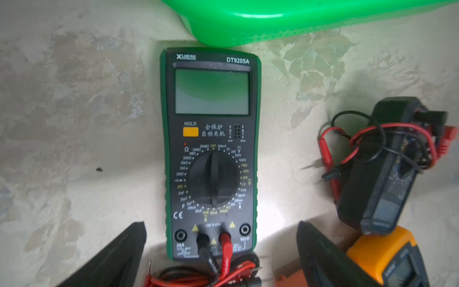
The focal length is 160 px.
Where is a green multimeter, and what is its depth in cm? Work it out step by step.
Location: (211, 80)
Edges: (165, 153), (256, 153)
Size in pixels = 256 − 165 = 91 px
Actual size ≈ 7.6 cm
Distance = focal length × actual size ÷ size in pixels = 160 × 7.6 ÷ 91 = 13.4 cm
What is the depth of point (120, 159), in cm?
14.2
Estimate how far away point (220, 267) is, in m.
0.133
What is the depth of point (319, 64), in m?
0.171
